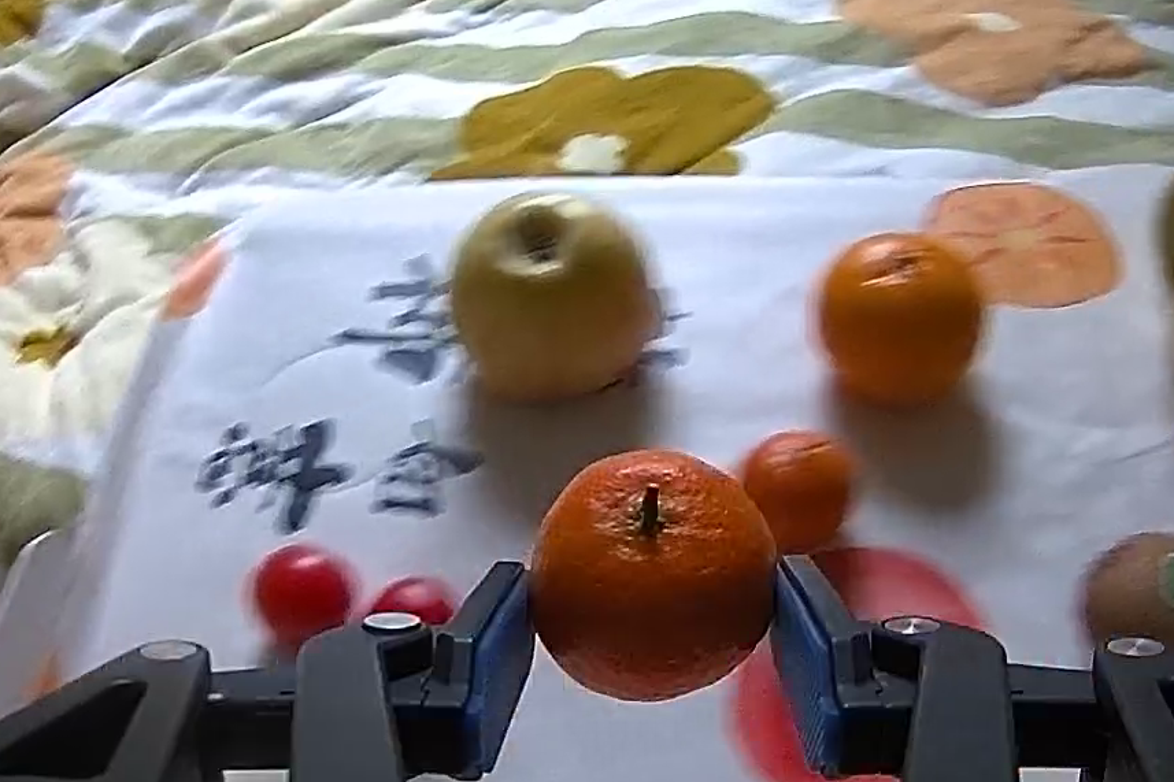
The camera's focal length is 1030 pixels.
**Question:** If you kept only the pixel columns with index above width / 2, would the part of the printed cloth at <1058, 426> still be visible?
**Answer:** Yes.

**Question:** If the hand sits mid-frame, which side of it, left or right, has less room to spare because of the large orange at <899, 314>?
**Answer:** Right.

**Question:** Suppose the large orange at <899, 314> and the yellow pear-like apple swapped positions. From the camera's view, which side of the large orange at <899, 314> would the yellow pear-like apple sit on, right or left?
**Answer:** Right.

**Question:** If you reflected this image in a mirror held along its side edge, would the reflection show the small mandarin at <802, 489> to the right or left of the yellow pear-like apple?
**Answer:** Left.

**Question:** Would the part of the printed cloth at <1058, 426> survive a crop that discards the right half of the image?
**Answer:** No.

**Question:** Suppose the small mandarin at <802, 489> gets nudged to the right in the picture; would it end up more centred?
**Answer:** No.

